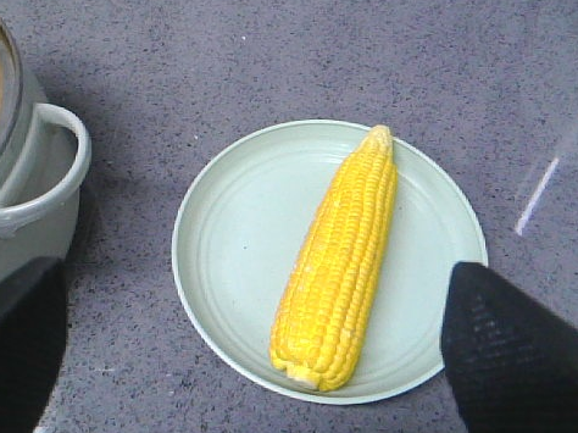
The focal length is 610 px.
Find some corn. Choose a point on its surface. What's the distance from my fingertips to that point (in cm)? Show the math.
Where the fingertips would meet: pixel (267, 302), depth ≈ 12.0 cm
Corn: pixel (322, 317), depth ≈ 33.0 cm
Forward = object depth - fingertip depth = 33.0 - 12.0 = 21.0 cm
Right of the fingertips ≈ 3.0 cm
Down from the fingertips ≈ 6.1 cm
Distance = √(forward² + right² + down²) = √(21.0² + 3.0² + 6.1²) = 22.1 cm
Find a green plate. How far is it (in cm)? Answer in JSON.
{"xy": [245, 214], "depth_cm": 41.4}
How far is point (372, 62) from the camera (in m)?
0.52
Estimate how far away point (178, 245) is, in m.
0.38
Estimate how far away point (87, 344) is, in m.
0.37
